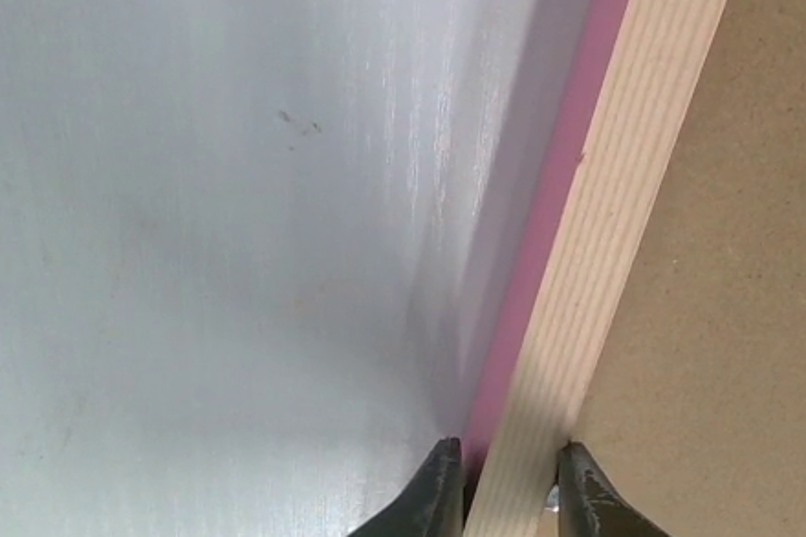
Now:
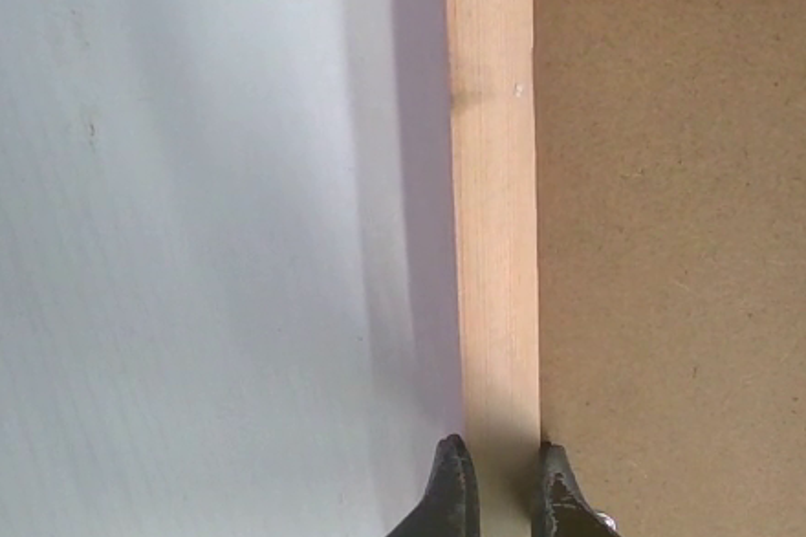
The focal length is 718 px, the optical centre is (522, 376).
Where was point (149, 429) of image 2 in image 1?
out of view
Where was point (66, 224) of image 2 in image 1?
out of view
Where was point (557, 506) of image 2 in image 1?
on the gripper
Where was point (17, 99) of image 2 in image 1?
out of view
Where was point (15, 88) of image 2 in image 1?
out of view
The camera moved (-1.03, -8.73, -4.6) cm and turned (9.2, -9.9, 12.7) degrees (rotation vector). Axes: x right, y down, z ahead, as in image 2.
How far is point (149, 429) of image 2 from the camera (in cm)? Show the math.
In image 1: out of view, so can't triangulate
Estimated depth ≈ 14.9 cm
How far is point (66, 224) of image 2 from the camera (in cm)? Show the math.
In image 1: out of view, so can't triangulate
Estimated depth ≈ 13.7 cm
